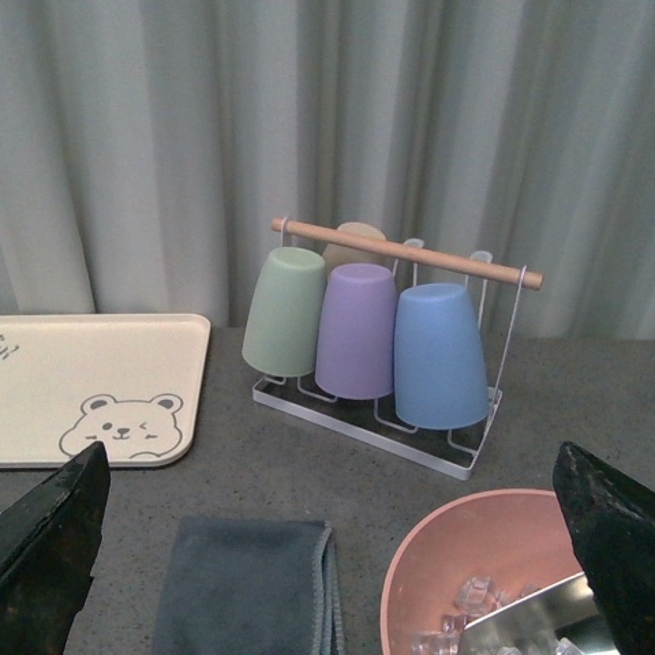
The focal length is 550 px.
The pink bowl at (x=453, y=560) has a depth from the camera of 0.338 m.
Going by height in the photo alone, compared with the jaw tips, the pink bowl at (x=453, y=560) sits lower.
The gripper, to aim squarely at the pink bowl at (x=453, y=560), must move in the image down.
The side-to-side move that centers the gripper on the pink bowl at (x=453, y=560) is 0.102 m right.
